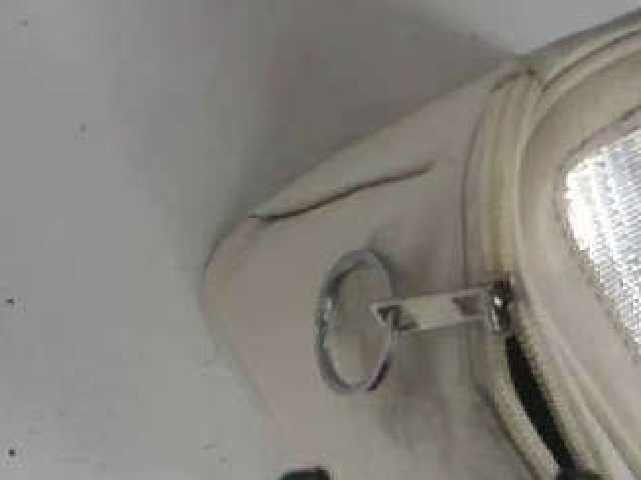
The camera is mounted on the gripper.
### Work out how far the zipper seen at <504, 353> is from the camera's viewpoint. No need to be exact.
about 0.16 m

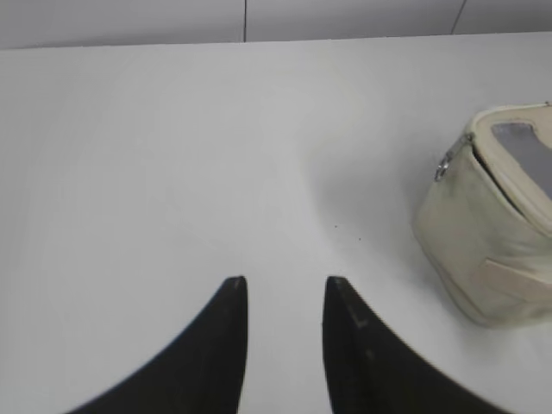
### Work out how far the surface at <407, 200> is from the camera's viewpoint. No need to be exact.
about 0.48 m

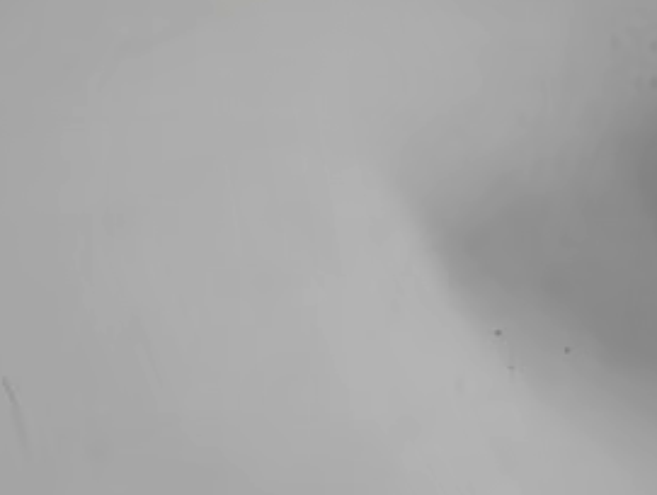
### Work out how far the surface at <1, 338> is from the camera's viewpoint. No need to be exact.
about 0.49 m

